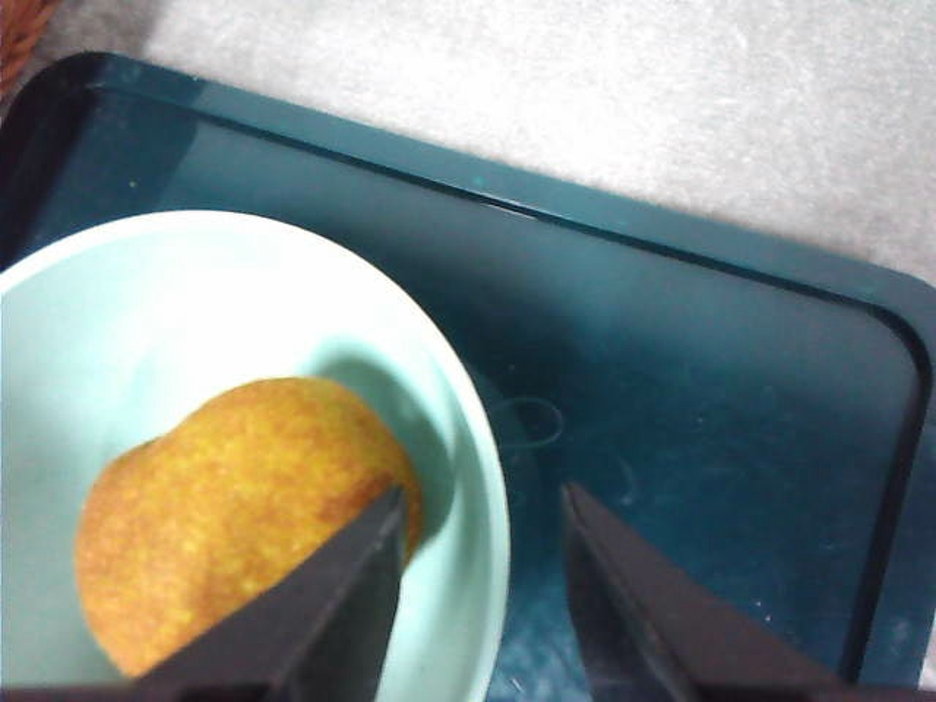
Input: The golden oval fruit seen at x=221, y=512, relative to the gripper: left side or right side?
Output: left
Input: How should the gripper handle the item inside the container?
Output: It should close gently around the sides of the item and lift it clear of the rim before moving sideways.
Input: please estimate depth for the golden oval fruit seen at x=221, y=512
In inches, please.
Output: 4.5
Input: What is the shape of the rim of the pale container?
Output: The visible rim is smoothly curved and appears round.
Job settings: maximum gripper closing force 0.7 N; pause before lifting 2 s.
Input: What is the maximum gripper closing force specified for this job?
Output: 0.7 N
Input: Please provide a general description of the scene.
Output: A pale bowl holding an orange-yellow, rounded item rests on a dark teal tray, which lies on a light grey surface. Two dark gripper fingers extend into view from the bottom edge. Part of a reddish-brown, woven-looking item is visible in the upper left corner.
